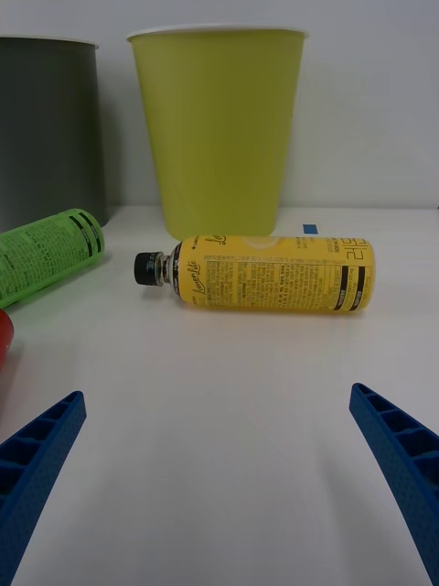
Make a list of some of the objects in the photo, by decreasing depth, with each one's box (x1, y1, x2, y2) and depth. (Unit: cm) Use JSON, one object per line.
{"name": "dark gray bin", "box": [0, 37, 107, 232], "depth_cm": 44.0}
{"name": "yellow bin", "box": [128, 26, 307, 240], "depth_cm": 36.6}
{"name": "green bottle", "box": [0, 209, 104, 309], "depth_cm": 33.8}
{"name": "yellow bottle", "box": [134, 235, 375, 312], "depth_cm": 29.2}

